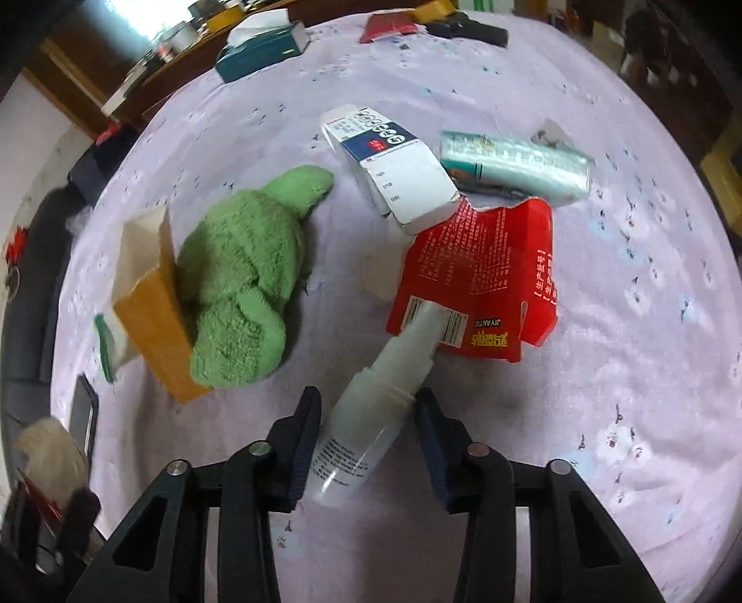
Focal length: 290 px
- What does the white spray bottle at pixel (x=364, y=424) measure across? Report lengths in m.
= 0.027
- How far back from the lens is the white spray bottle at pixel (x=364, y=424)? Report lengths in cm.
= 10.5
